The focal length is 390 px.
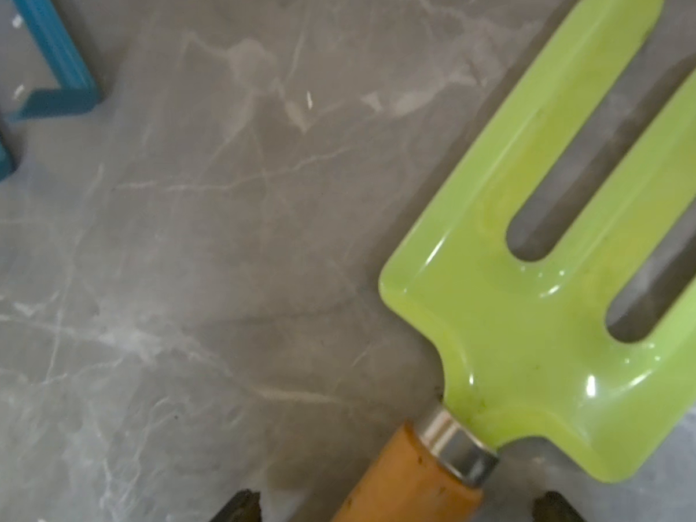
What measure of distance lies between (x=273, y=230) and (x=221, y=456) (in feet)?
0.20

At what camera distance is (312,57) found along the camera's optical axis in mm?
100

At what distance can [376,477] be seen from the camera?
0.08 m

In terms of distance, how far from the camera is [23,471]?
0.12 m

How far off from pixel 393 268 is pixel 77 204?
0.09m

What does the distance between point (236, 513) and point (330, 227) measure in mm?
64

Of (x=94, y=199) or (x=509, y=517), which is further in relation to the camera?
(x=94, y=199)

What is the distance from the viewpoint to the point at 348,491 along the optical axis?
0.10 m

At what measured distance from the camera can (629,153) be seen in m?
0.08

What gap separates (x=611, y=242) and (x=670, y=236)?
0.058ft

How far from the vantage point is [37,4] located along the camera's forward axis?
0.357 feet

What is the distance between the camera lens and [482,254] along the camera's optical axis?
0.09 metres

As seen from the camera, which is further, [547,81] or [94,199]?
[94,199]

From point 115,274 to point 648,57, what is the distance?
14.1 cm

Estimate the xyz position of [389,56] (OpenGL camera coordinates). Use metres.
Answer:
(0.011, 0.045, -0.096)

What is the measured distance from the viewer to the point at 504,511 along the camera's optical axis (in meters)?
0.09

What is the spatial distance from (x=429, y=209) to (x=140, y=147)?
3.05 inches

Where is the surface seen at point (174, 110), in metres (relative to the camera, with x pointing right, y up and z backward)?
(-0.044, 0.036, -0.108)

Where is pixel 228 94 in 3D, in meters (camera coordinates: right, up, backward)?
(-0.029, 0.039, -0.105)

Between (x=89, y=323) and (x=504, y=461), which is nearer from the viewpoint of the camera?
(x=504, y=461)

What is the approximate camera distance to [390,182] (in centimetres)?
9.7
